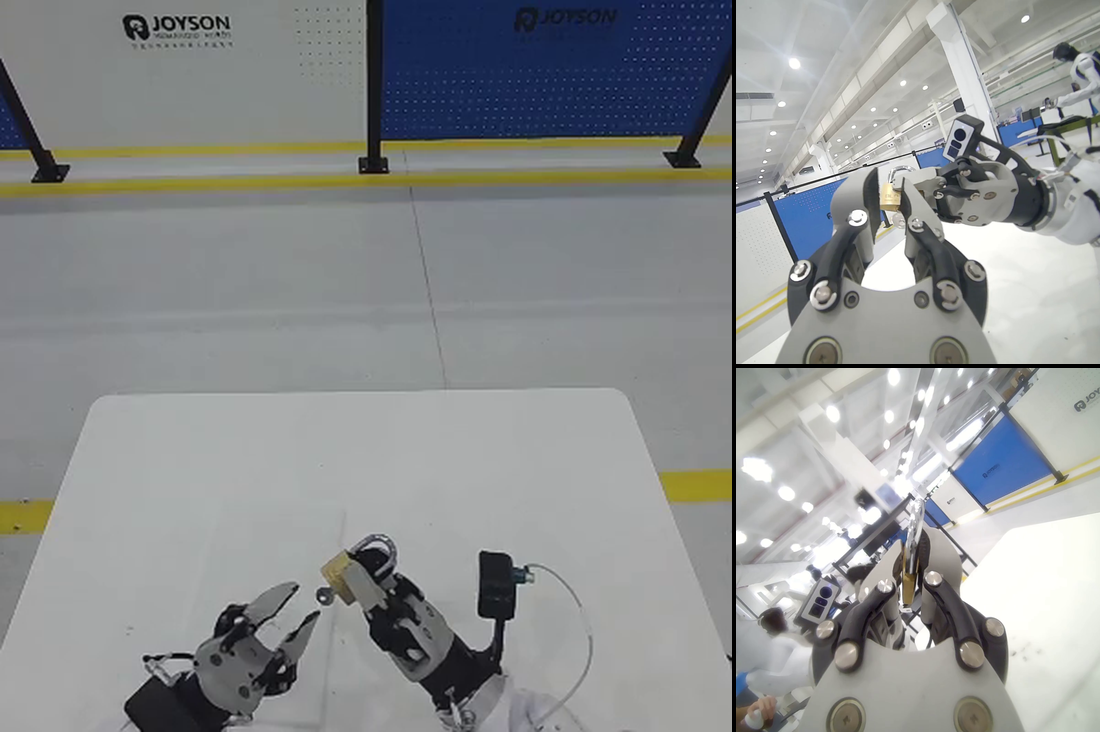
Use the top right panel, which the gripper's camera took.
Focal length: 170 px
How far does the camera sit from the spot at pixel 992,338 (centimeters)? 27.2 centimeters
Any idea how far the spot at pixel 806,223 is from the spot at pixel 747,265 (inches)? 27.5 inches
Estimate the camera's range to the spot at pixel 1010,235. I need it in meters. 0.553 meters
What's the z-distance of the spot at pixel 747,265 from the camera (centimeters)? 133.5 centimeters
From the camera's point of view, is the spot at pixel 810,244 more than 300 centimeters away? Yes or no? No
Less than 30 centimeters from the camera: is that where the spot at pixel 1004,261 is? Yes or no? No
